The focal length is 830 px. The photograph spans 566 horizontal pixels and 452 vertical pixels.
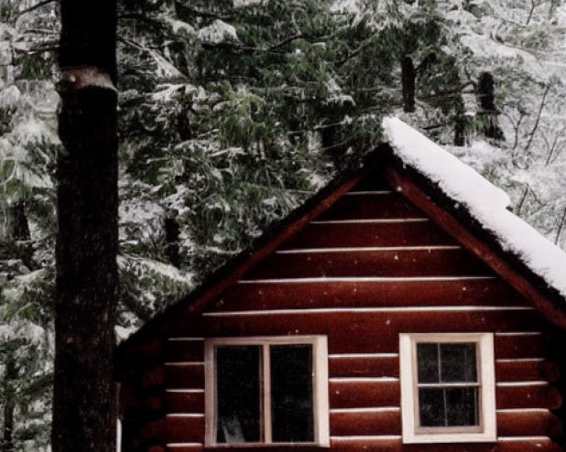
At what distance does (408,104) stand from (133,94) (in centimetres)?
547

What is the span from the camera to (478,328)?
411 inches

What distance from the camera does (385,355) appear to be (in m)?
10.4

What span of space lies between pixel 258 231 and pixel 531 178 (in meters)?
5.55

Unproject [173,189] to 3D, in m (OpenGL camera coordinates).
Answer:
(-1.83, 0.60, -14.04)

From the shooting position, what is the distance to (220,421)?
10695mm

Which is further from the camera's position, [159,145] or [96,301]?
[159,145]

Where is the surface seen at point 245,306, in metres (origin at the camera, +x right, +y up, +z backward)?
(-0.48, -1.03, -10.65)

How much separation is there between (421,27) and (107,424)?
1136 centimetres

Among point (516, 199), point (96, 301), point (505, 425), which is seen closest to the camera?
point (96, 301)

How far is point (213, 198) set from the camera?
14034mm

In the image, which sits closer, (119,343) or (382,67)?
(119,343)

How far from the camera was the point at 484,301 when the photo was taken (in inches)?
414

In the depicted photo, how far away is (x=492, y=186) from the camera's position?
36.5 ft

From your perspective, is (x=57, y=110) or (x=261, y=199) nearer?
(x=57, y=110)

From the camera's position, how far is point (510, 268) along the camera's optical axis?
10014 mm

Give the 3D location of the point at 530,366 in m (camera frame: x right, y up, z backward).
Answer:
(3.13, -1.77, -10.36)

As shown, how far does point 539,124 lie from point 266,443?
1194cm

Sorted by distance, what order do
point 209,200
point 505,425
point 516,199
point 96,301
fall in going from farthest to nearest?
point 516,199 > point 209,200 > point 505,425 > point 96,301

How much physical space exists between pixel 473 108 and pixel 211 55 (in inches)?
239

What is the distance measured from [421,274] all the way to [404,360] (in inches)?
44.1

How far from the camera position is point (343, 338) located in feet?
34.5

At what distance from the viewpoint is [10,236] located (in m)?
15.3
